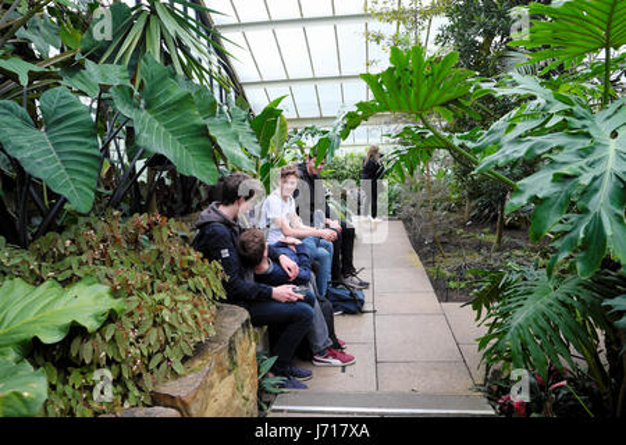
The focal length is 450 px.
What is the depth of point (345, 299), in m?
4.15
